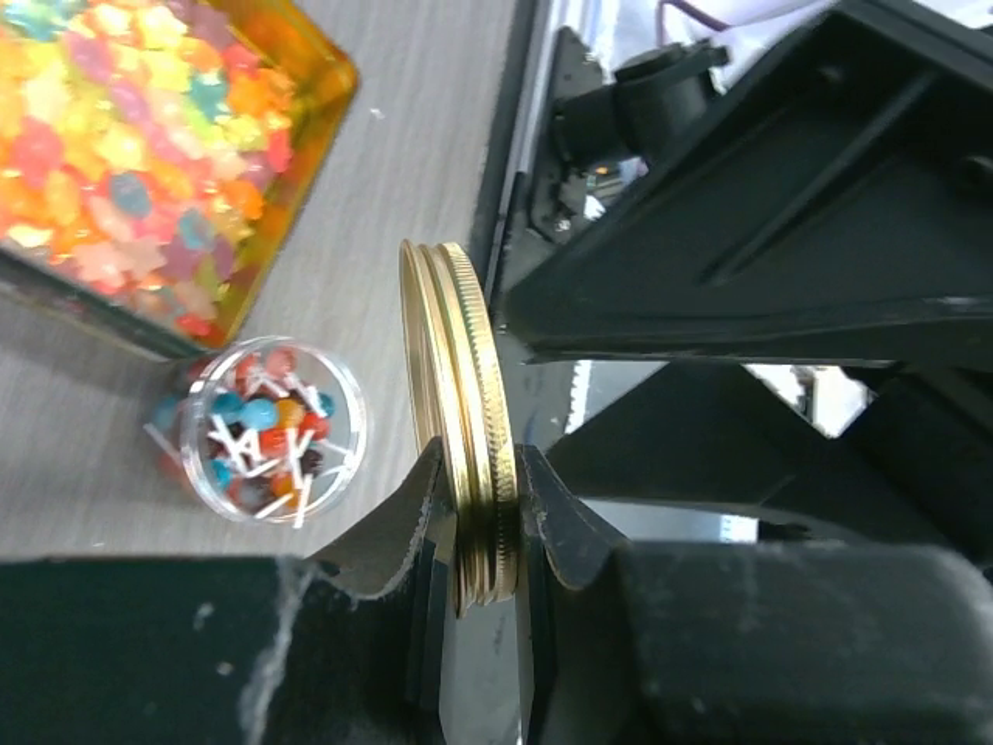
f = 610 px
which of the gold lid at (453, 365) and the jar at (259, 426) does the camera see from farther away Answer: The jar is the more distant one.
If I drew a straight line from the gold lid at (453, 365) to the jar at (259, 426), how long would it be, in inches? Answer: Approximately 7.5in.
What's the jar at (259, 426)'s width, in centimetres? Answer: My estimate is 9.7cm.
